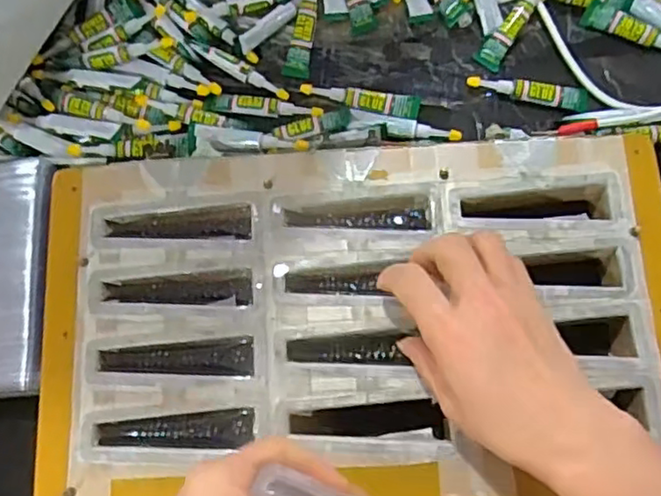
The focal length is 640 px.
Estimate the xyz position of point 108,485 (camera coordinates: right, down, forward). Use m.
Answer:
(-0.127, 0.136, 0.369)

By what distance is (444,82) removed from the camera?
0.472m

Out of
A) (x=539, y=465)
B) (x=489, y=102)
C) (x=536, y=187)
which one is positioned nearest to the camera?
(x=539, y=465)

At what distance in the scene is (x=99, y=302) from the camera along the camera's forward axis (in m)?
0.398

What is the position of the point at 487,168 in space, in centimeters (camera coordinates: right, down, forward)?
(10.1, -5.1, 41.1)

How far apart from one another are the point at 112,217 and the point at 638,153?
33.9cm

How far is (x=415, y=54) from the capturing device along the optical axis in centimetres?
48.0

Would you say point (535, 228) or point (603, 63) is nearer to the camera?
point (535, 228)

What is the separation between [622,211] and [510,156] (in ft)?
0.251

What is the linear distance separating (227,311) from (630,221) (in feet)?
0.837

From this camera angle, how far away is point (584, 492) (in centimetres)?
28.9

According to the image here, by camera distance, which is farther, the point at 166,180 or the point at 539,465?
the point at 166,180

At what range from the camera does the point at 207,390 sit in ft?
1.241

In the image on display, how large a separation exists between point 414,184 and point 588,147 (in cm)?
11.5

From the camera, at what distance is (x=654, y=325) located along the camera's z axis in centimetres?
38.3

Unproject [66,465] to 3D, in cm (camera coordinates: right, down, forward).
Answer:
(-15.2, 12.5, 36.9)

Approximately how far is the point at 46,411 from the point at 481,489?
0.835 feet

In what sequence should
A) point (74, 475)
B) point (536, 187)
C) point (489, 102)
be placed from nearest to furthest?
1. point (74, 475)
2. point (536, 187)
3. point (489, 102)

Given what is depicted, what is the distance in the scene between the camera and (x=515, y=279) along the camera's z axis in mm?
334

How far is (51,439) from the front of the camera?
0.372m

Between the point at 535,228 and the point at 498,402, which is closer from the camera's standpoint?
the point at 498,402

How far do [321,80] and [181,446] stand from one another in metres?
0.272

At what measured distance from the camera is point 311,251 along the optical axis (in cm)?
40.0
